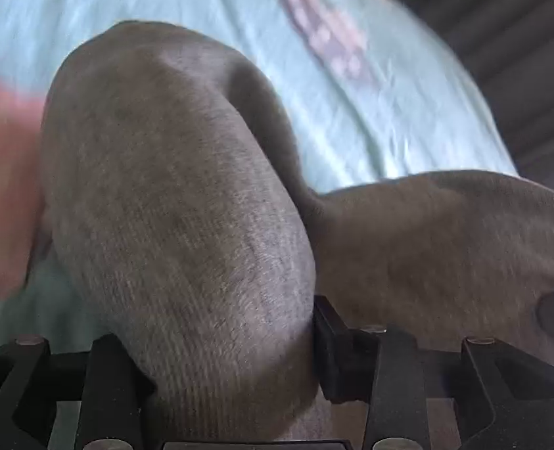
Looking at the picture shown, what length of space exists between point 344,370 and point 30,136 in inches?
6.65

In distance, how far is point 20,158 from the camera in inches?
7.38

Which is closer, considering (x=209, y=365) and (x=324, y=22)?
(x=209, y=365)

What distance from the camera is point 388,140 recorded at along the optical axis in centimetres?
43.5

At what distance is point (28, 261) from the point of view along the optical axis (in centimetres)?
17.6

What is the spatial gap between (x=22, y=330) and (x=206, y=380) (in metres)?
0.107

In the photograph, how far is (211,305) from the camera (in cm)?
9.7

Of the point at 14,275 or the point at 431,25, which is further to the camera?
the point at 431,25

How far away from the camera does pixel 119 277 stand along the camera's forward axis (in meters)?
0.099

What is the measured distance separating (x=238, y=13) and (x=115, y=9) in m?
0.117

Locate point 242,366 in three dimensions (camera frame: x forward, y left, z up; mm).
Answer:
(98, 7, -29)

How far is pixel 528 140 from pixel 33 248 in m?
1.381

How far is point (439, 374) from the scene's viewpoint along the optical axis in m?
0.095

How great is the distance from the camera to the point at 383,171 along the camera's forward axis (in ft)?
1.304

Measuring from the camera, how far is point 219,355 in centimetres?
9.6

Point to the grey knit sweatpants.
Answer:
(179, 203)

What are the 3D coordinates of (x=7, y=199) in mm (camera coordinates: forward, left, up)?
(178, 109, 9)

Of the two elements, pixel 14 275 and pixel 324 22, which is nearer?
pixel 14 275
